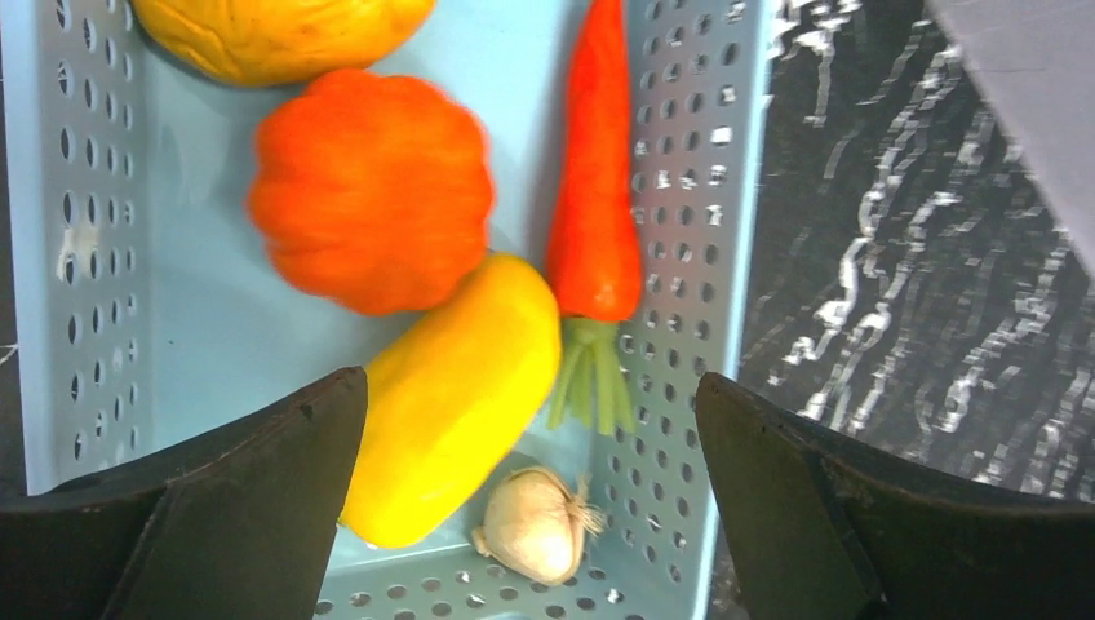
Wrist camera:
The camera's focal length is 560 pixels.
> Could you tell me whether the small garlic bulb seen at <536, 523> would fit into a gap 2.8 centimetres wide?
No.
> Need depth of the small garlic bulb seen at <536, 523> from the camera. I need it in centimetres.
About 23.6 centimetres.
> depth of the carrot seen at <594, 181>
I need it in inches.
About 9.1 inches.
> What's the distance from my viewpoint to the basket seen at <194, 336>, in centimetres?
About 20.5 centimetres.
